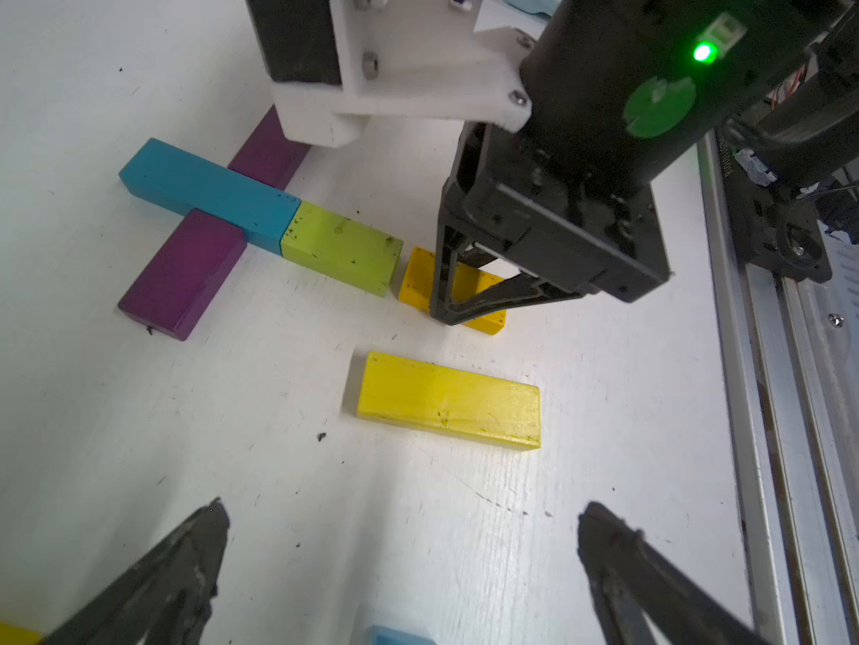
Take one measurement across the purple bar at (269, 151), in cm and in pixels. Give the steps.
Actual span ≈ 3.2 cm
Edges: (249, 136), (295, 170)
Apparent span = √((295 - 249)² + (170 - 136)²) = 57 px
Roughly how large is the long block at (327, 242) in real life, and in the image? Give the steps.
Actual span ≈ 6.0 cm
Edges: (289, 227), (393, 269)
Apparent span = √((393 - 289)² + (269 - 227)²) = 112 px
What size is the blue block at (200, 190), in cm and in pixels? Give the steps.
Actual span ≈ 9.0 cm
Edges: (130, 161), (288, 226)
Apparent span = √((288 - 130)² + (226 - 161)²) = 171 px
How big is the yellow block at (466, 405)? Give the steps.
Actual span ≈ 8.9 cm
Edges: (362, 383), (540, 421)
Apparent span = √((540 - 362)² + (421 - 383)²) = 182 px
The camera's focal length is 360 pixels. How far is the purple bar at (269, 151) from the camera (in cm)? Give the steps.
Depth = focal length × actual span / apparent span = 360 × 3.2 / 57 = 20.2 cm
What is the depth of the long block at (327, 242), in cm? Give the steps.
Depth = focal length × actual span / apparent span = 360 × 6.0 / 112 = 19.3 cm
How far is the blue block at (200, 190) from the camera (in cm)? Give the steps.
Depth = focal length × actual span / apparent span = 360 × 9.0 / 171 = 18.9 cm
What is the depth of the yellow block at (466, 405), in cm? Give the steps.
Depth = focal length × actual span / apparent span = 360 × 8.9 / 182 = 17.6 cm
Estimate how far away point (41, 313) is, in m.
0.170
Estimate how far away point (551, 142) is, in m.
0.116
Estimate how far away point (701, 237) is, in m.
0.272
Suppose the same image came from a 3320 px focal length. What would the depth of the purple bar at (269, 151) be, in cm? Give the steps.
Depth = focal length × actual span / apparent span = 3320 × 3.2 / 57 = 186.4 cm
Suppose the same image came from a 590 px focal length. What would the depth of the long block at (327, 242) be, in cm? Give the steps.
Depth = focal length × actual span / apparent span = 590 × 6.0 / 112 = 31.6 cm
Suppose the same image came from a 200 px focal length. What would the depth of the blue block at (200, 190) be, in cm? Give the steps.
Depth = focal length × actual span / apparent span = 200 × 9.0 / 171 = 10.5 cm
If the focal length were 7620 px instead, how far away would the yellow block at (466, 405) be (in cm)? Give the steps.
Depth = focal length × actual span / apparent span = 7620 × 8.9 / 182 = 372.6 cm
